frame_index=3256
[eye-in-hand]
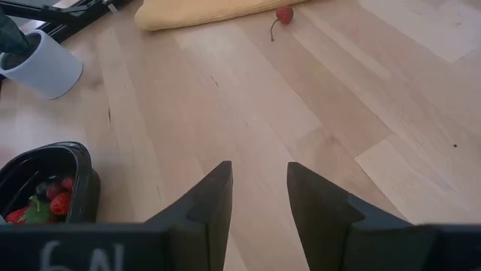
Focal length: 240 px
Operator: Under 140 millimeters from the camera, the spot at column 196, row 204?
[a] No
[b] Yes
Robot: b
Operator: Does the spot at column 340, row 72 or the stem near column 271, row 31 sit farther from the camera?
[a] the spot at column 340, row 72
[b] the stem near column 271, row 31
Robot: b
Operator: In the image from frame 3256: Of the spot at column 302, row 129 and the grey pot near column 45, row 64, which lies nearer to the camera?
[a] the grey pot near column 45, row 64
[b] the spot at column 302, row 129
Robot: b
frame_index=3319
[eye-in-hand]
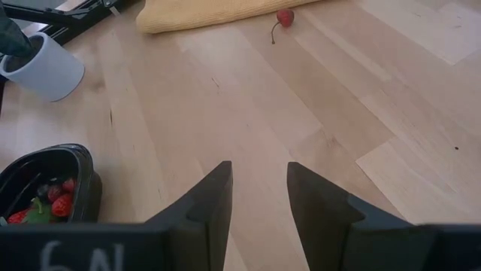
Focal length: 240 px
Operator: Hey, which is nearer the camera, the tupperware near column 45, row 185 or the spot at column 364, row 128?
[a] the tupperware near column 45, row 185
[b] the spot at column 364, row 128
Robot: b
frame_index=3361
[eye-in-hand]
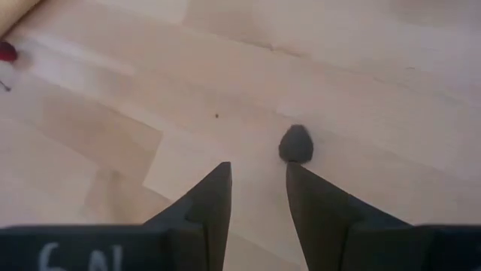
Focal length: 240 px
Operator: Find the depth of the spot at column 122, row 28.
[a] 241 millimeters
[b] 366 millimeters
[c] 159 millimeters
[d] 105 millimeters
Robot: a
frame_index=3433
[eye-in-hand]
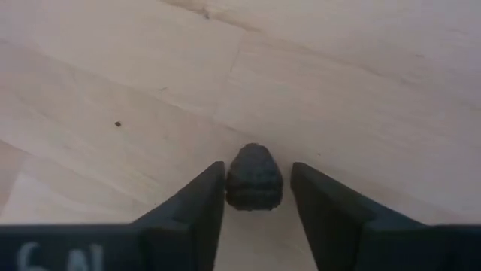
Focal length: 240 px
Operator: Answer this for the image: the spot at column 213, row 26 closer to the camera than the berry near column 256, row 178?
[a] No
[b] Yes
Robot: a
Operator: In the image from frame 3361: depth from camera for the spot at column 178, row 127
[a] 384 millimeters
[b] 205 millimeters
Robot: b
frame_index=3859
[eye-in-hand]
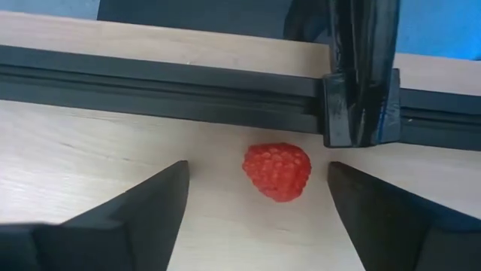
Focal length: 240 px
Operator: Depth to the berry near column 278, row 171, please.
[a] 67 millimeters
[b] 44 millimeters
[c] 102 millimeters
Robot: c
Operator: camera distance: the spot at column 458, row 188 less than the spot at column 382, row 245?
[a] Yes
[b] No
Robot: b
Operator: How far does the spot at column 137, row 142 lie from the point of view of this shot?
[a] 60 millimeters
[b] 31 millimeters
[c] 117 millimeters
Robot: c
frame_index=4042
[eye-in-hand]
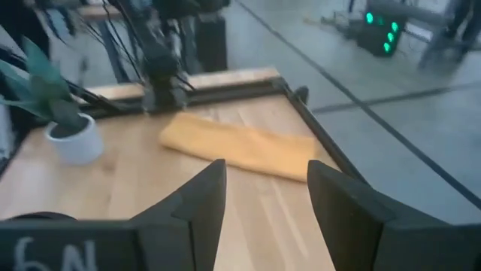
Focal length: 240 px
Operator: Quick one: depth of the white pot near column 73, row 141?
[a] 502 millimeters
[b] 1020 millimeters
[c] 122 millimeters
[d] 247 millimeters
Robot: a
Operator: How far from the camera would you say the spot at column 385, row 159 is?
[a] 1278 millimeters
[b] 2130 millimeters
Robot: b
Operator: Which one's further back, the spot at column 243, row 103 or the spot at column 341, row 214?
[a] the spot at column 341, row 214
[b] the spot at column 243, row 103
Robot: b
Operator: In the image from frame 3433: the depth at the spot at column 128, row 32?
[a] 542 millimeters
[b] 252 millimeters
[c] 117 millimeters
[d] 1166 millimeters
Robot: c
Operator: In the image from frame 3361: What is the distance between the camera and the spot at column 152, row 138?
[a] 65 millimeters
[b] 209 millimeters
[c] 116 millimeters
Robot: b
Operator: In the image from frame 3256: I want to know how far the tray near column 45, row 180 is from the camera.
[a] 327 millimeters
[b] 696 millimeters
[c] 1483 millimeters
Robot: a
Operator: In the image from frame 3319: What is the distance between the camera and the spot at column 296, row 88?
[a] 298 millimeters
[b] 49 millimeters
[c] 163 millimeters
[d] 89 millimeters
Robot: a
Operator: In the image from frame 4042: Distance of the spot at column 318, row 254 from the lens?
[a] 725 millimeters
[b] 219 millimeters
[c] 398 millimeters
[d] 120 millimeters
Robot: c
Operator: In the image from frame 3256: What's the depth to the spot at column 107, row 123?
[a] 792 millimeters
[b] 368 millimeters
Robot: b
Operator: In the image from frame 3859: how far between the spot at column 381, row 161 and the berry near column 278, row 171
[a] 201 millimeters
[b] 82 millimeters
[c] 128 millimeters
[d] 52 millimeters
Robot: d
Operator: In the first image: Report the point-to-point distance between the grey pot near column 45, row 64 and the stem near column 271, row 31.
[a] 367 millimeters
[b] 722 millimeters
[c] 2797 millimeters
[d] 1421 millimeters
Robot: a
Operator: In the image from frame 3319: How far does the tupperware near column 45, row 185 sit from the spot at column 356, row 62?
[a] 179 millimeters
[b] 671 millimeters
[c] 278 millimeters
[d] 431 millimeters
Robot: d
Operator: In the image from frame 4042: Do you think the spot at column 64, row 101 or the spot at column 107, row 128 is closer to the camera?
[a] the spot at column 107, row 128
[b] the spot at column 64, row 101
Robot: b
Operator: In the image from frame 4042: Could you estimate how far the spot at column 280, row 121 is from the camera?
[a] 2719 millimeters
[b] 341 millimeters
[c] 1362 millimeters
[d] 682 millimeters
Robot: d
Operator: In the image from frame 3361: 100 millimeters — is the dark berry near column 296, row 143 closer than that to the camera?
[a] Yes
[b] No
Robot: b
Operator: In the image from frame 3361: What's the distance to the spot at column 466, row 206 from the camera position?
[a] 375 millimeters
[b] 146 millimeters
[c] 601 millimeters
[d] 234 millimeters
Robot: b
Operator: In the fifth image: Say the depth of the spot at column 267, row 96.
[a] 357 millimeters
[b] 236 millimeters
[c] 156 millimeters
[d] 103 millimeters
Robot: d
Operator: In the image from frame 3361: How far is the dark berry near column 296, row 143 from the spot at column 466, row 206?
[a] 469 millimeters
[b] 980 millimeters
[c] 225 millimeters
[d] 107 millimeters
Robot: d
